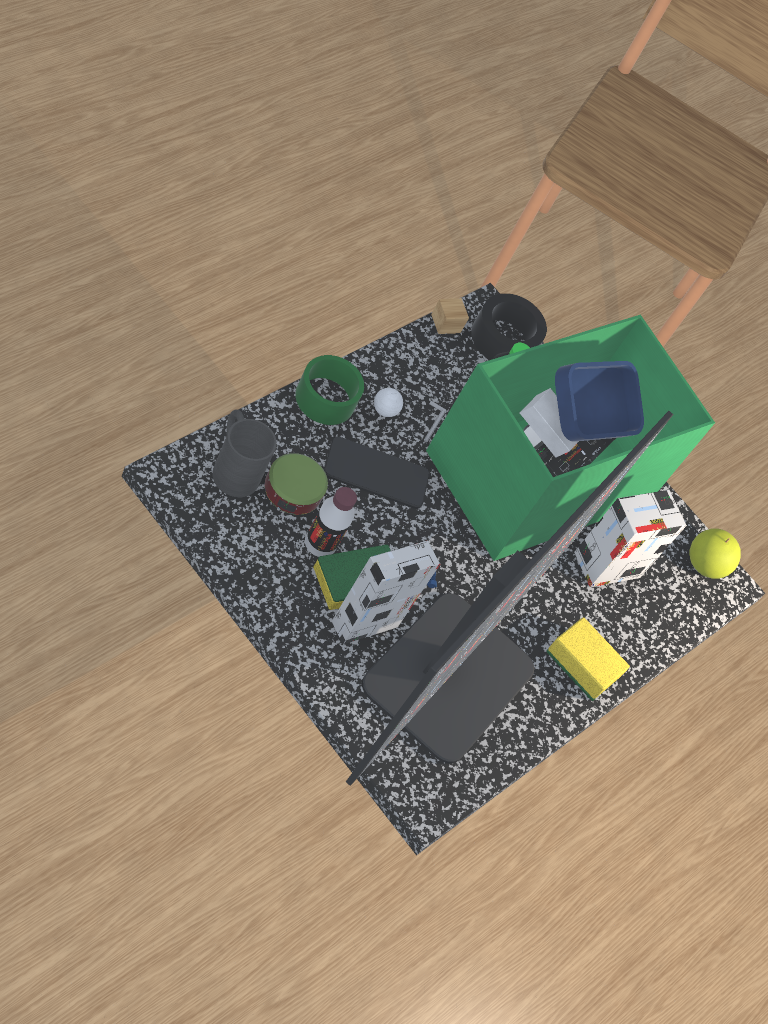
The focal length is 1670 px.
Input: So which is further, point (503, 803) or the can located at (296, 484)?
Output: Point (503, 803) sits farther back.
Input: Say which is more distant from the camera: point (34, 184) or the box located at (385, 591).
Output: Looks like point (34, 184).
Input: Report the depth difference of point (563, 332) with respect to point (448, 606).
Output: 1.47 metres farther.
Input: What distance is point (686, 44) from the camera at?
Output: About 3.50 metres from the camera.
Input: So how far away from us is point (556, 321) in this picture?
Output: It's roughly 3.80 metres from the lens.
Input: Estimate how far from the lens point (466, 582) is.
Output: Around 2.37 metres.
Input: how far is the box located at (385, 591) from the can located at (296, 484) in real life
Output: roughly 0.26 metres
